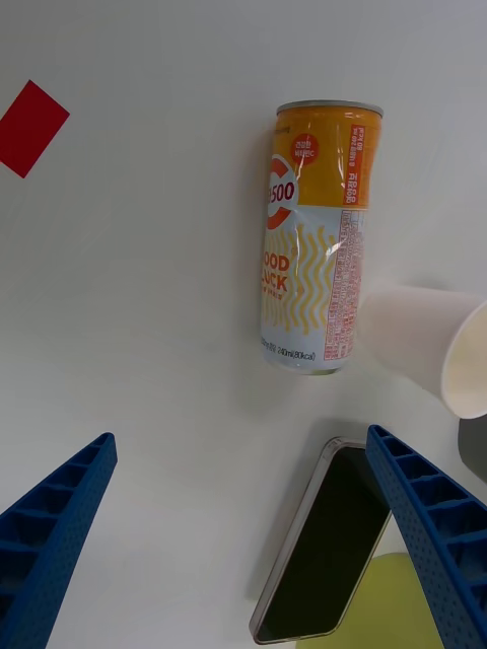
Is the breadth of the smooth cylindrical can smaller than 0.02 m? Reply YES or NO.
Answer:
NO
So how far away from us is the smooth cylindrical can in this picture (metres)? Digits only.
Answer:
0.192
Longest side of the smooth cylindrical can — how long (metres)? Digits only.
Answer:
0.126
